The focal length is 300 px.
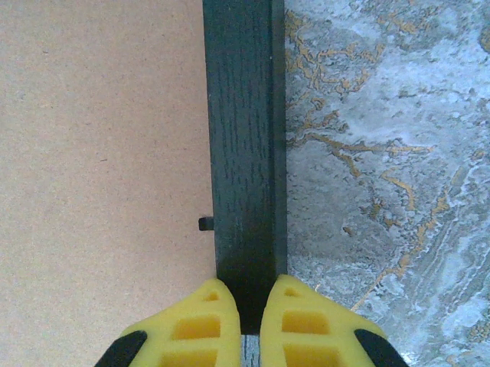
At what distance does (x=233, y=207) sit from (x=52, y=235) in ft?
0.335

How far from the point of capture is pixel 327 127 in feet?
0.326

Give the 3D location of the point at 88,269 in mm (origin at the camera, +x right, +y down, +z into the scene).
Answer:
(-73, 40, 138)

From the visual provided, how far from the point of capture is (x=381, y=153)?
9.6 cm

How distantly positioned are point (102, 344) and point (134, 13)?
0.148m

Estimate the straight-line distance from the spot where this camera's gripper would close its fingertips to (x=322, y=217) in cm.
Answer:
3.7

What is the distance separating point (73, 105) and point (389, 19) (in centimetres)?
12.1

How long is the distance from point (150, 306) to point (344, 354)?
99 millimetres

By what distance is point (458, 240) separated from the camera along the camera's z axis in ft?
0.311

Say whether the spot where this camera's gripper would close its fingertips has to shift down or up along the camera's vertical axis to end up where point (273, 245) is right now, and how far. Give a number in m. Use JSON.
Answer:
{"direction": "up", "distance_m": 0.017}

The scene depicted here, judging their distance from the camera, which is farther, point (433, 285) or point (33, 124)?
point (33, 124)

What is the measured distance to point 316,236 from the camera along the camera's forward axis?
107mm

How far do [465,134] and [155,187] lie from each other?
10.9 centimetres

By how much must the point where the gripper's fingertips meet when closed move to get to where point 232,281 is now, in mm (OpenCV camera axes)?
(-5, -5, 0)

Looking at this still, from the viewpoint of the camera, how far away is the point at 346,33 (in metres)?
0.093

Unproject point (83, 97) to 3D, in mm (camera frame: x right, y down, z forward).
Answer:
(-67, -36, 122)

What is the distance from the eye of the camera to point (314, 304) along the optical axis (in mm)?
74

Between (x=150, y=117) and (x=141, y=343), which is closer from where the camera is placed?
(x=141, y=343)

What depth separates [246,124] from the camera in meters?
0.086

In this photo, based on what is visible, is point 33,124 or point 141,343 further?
point 33,124

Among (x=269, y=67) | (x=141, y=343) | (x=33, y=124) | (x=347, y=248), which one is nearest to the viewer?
(x=141, y=343)

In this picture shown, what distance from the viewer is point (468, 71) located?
0.283ft

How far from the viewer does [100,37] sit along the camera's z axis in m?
0.115

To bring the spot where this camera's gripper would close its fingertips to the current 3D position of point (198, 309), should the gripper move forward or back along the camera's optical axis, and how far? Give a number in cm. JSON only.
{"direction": "back", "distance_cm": 2.0}

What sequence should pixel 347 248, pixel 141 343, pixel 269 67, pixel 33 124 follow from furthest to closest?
pixel 33 124 → pixel 347 248 → pixel 269 67 → pixel 141 343

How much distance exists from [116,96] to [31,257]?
9.4 centimetres

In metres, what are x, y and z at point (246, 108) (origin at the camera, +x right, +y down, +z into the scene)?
(0.000, -0.022, 0.085)
